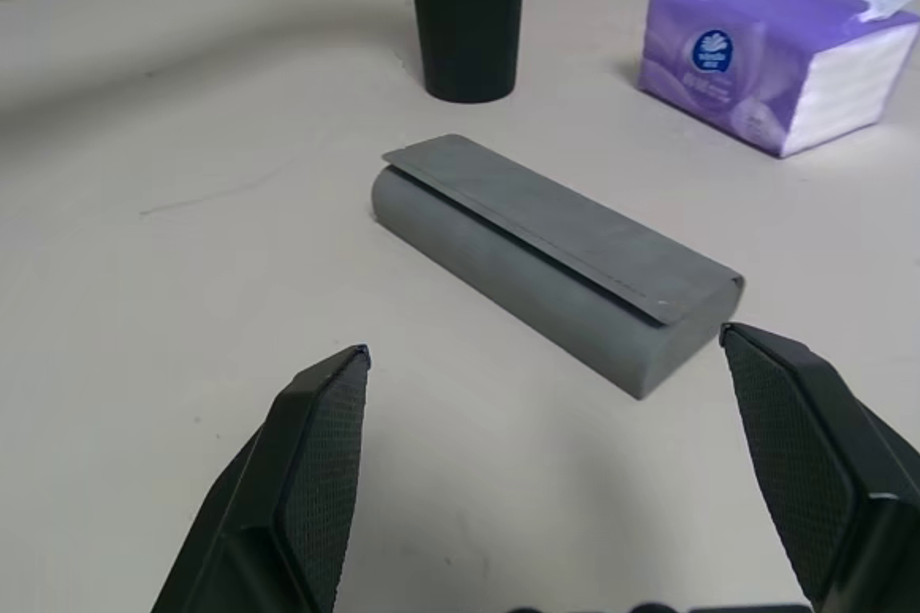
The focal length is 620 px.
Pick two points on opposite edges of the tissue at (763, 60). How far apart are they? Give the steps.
Real size ≈ 14.6 cm
Endpoints: (644, 56), (902, 66)
Size in pixels = sqrt((902 - 644)^2 + (66 - 56)^2) = 258 px
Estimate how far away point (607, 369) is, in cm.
21.9
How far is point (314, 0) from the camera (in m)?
0.56
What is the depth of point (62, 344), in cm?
23.3
